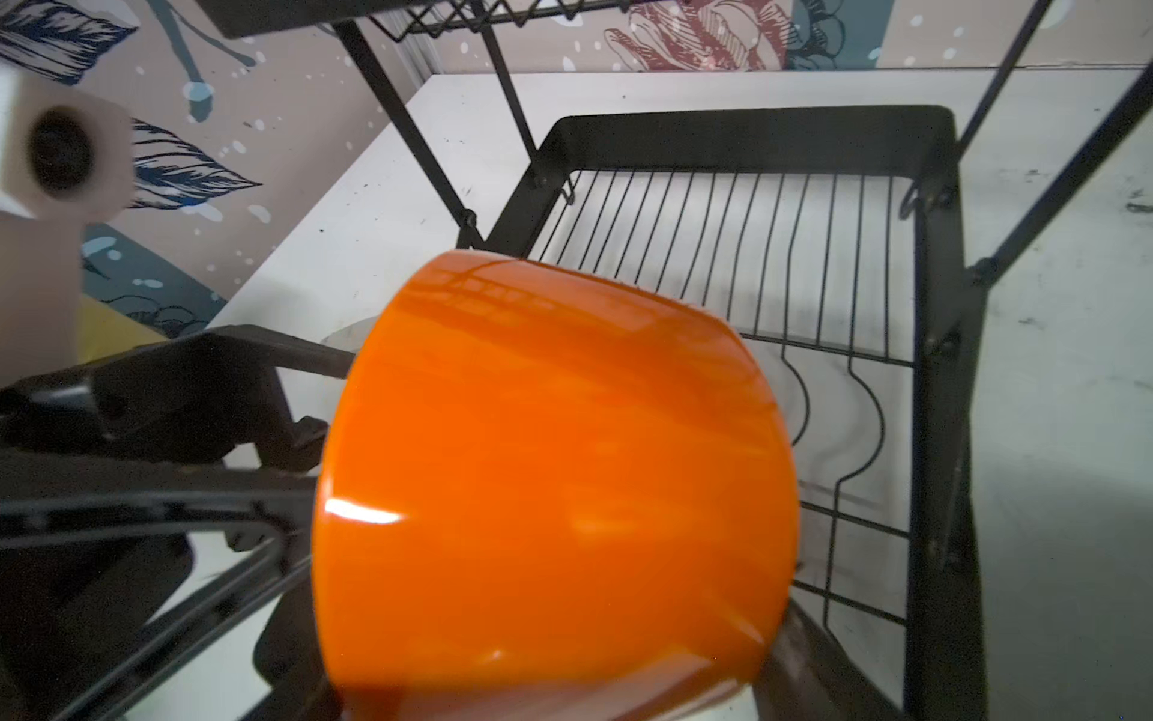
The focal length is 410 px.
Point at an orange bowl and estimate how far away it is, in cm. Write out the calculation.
Pixel: (554, 529)
Endpoints: (320, 483), (796, 489)
Size in the image = √((796 − 320)² + (489 − 483)²) = 476 px
Real size ≈ 7.5 cm
Depth = focal length × real size ÷ size in the image = 410 × 7.5 ÷ 476 = 6.5 cm
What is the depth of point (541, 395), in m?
0.066
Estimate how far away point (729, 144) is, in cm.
32.1
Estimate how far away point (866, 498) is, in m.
0.207
